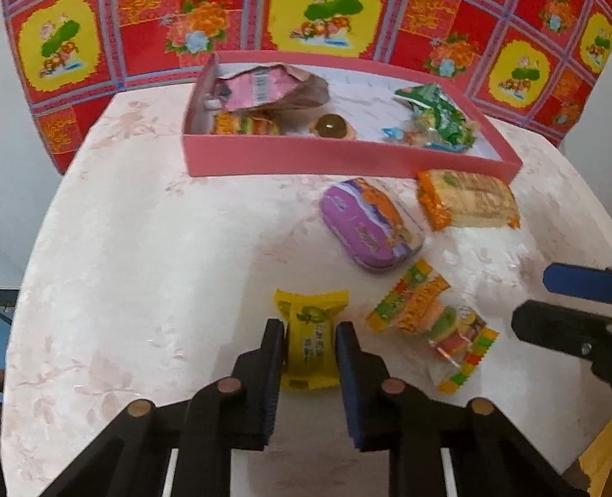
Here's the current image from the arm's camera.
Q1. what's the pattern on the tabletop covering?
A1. It has a faint, pale floral print.

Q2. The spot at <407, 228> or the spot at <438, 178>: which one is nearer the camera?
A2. The nearer one is the spot at <407, 228>.

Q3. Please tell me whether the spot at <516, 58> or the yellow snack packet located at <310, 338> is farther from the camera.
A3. The spot at <516, 58>.

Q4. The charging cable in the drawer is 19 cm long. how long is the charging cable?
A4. 19 cm

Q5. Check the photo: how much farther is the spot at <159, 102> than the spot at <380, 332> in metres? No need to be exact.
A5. That's about 0.10 meters.

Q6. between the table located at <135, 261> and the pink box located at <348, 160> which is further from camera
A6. The pink box, by depth.

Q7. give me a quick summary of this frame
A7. A black gripper is positioned around a yellow wrapped packet on a table, with other wrapped items nearby and a shallow pink box holding more of them behind.

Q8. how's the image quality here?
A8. Well lit, slightly soft

